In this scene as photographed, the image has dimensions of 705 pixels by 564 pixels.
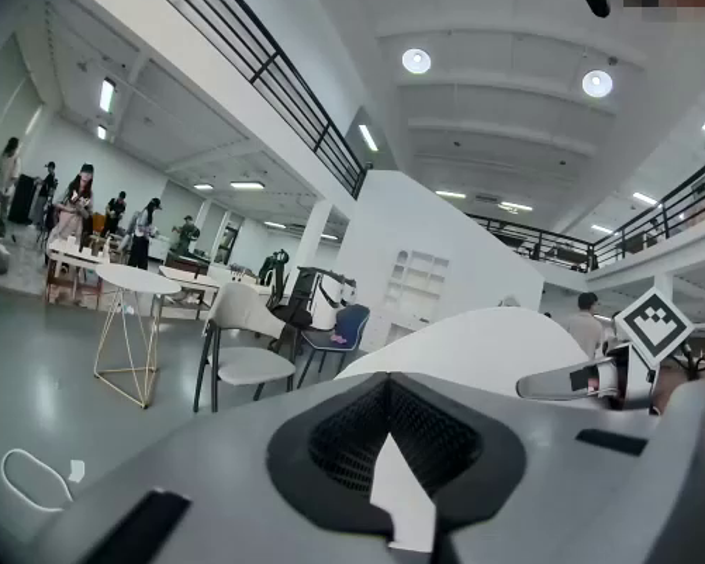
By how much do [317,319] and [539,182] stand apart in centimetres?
747.0

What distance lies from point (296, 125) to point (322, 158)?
2.654 ft

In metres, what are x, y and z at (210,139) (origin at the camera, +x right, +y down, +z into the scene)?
(-2.561, -2.400, 2.984)

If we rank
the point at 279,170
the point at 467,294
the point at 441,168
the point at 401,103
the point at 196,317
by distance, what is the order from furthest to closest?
the point at 441,168 > the point at 401,103 > the point at 279,170 > the point at 467,294 > the point at 196,317

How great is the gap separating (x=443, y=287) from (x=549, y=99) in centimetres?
500.6

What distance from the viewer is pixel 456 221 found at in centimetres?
346.8

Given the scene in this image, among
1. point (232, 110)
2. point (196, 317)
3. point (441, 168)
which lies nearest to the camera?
point (232, 110)

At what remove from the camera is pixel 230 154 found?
300.7cm

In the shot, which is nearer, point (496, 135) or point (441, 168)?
point (496, 135)

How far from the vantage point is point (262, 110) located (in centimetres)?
212.0

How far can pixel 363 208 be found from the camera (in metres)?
4.360

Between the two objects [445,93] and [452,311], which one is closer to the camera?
[452,311]

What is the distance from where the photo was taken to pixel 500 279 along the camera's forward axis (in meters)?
3.032

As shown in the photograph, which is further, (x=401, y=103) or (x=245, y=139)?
(x=401, y=103)

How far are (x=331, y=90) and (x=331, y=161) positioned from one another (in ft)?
4.409

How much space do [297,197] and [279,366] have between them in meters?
4.408

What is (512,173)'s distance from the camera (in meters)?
5.005

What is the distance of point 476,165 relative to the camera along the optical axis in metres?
5.450

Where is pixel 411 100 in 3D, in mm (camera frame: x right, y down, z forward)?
(1428, -4883, 4423)

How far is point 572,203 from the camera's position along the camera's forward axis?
4569 millimetres

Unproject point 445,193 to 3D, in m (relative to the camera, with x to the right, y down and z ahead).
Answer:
(3.420, -3.345, 7.049)

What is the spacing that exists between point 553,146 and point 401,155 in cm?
435.2

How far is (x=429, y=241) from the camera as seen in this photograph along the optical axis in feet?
11.848
